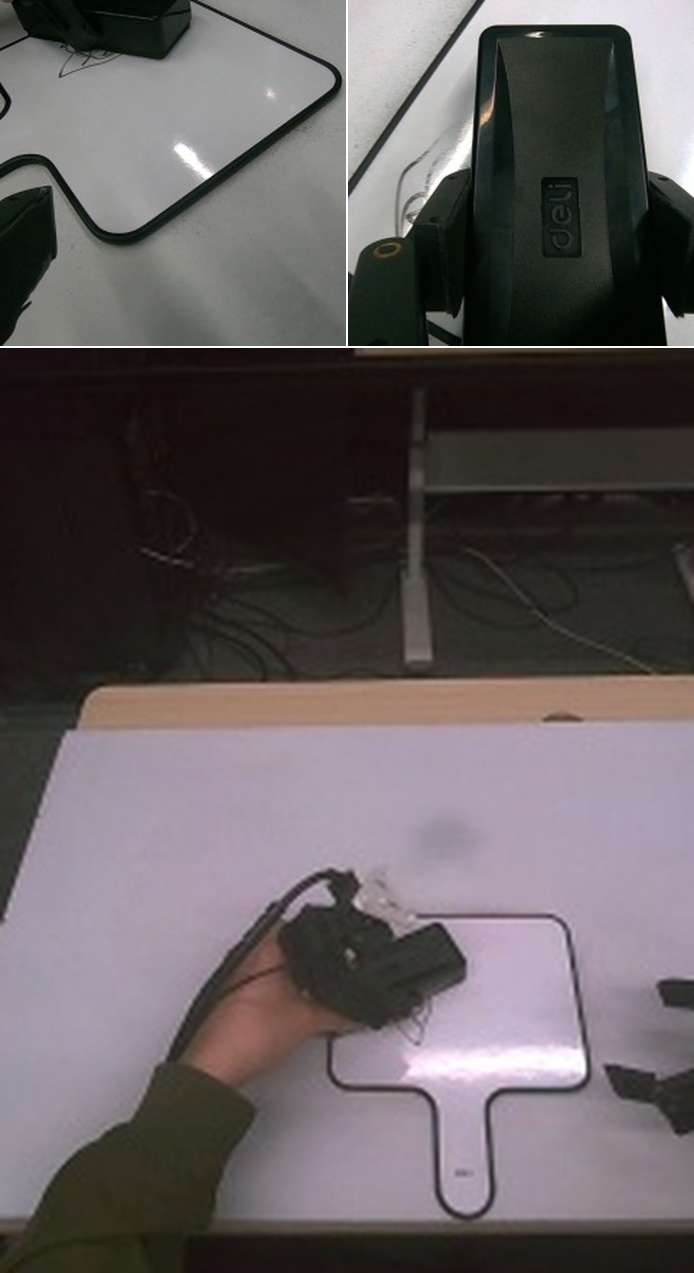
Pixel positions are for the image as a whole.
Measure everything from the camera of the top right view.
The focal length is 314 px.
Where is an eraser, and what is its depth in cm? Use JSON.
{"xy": [556, 179], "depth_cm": 7.8}
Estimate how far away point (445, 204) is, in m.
0.073
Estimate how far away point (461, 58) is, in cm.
13.0
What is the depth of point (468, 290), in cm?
7.1
